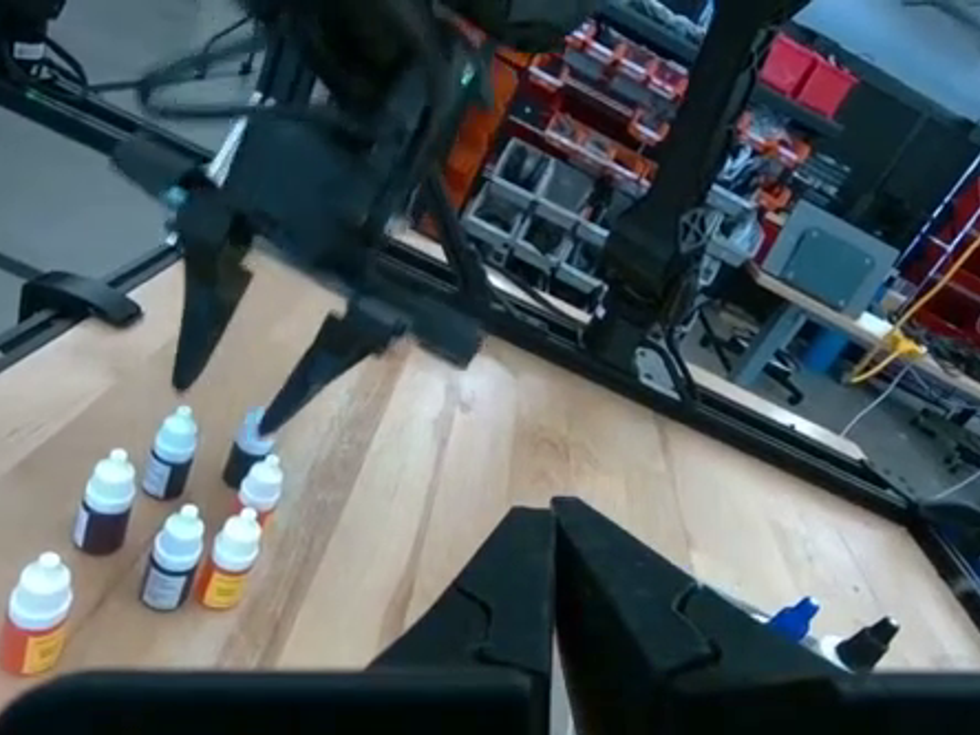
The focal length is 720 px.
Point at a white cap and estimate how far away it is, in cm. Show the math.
Position in the image: (43, 594)
Endpoints: (26, 628), (61, 559)
Size in pixels = sqrt((61 - 26)^2 + (628 - 559)^2) = 77 px
True size: about 2.5 cm
Distance = focal length * true size / size in pixels = 720 * 2.5 / 77 = 23.4 cm
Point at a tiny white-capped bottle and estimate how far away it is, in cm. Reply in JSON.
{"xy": [175, 559], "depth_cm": 27.3}
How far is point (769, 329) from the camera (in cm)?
250.2
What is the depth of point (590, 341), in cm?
68.7
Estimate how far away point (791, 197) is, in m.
2.100
